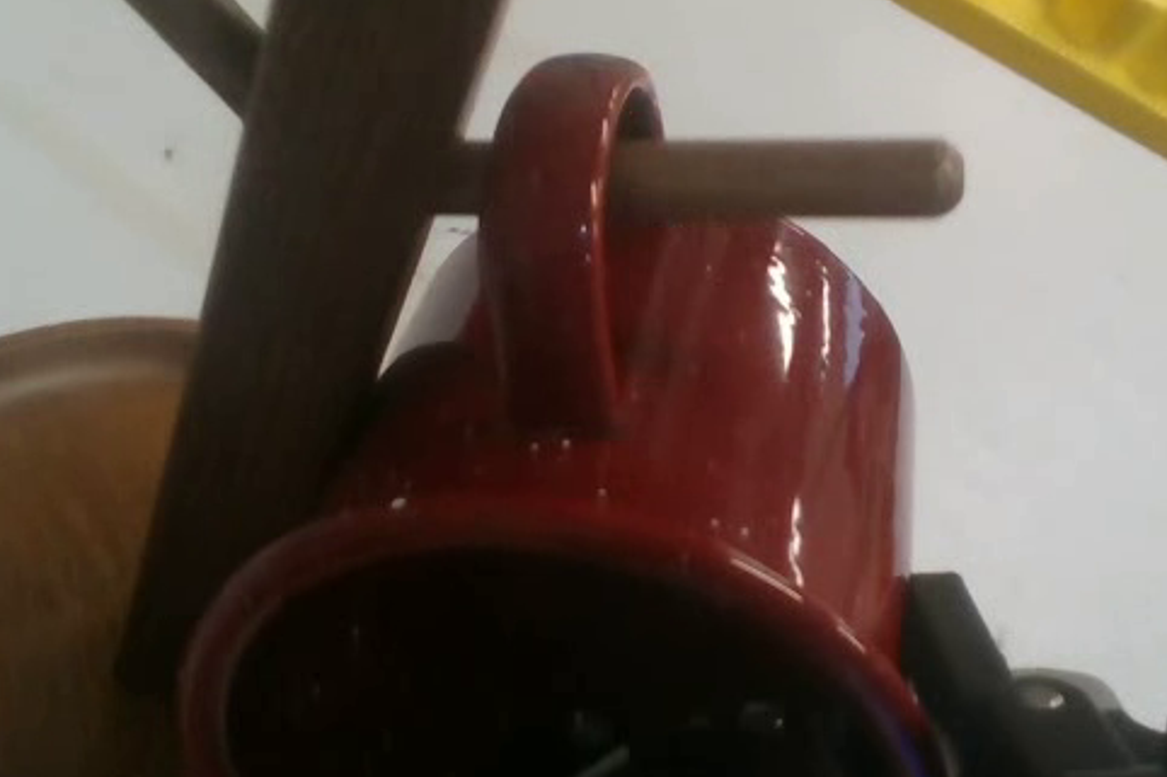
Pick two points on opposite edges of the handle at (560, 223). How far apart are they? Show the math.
Actual size ~ 3.9 cm
Edge pixels: (529, 428), (587, 55)
Size in pixels = sqrt((587 - 529)**2 + (428 - 55)**2) = 377 px
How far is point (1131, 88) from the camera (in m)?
0.869
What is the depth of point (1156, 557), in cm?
42.8
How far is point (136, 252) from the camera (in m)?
0.339
